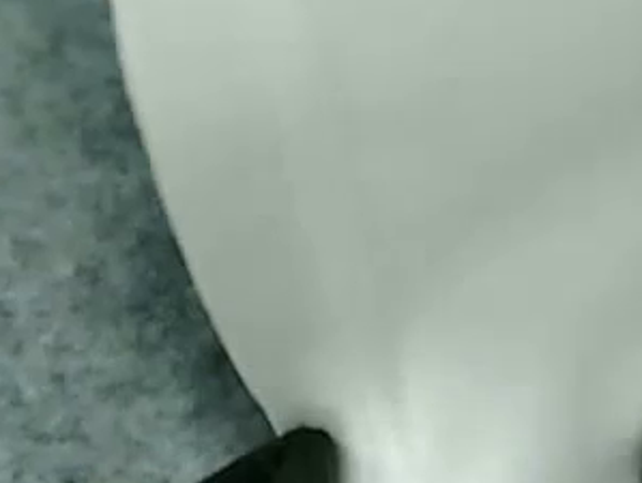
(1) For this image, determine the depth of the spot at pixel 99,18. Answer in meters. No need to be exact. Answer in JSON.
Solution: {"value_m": 0.10}
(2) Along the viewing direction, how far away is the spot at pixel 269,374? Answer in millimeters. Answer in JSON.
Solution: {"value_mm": 114}
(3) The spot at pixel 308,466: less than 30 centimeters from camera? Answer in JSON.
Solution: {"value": true}
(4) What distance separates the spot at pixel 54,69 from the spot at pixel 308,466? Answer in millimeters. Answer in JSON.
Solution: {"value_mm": 53}
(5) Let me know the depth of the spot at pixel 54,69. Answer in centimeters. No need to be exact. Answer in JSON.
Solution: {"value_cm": 10}
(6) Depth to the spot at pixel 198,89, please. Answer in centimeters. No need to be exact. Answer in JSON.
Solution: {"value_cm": 10}
